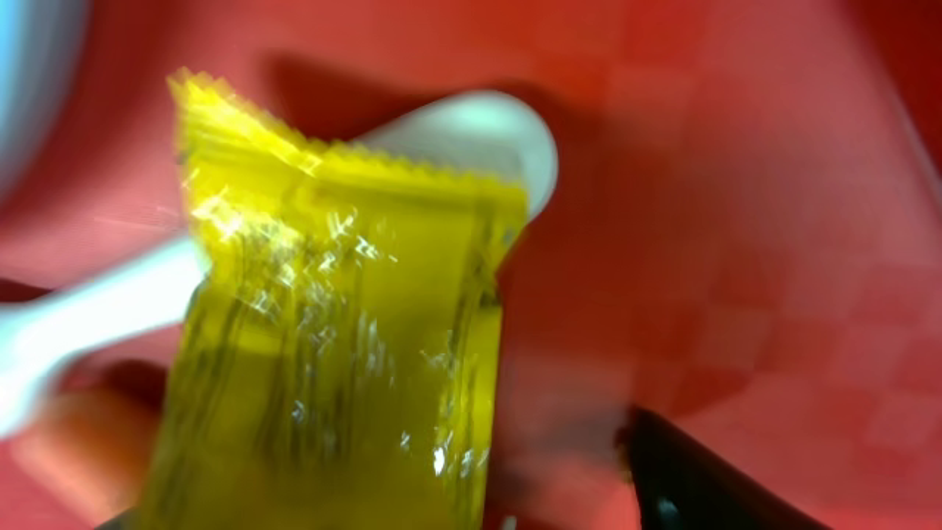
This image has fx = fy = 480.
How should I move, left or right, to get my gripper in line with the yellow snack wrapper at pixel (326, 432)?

Left

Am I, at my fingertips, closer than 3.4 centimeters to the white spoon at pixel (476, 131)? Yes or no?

No

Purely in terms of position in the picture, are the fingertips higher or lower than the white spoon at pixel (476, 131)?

Lower

